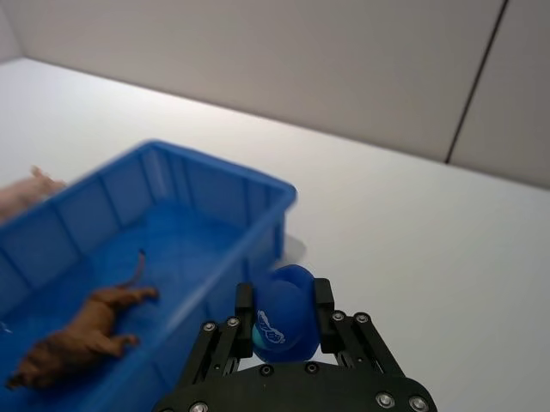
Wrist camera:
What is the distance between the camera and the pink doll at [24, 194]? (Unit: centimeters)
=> That's 33.4 centimeters.
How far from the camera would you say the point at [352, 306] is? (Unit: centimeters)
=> It's 27.6 centimeters away.
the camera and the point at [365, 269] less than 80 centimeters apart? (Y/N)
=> Y
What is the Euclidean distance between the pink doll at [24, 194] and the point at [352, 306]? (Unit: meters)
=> Straight line: 0.332 meters.
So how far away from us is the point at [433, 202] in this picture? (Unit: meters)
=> About 0.378 meters.
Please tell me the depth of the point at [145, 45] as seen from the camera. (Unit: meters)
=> Looks like 0.601 meters.
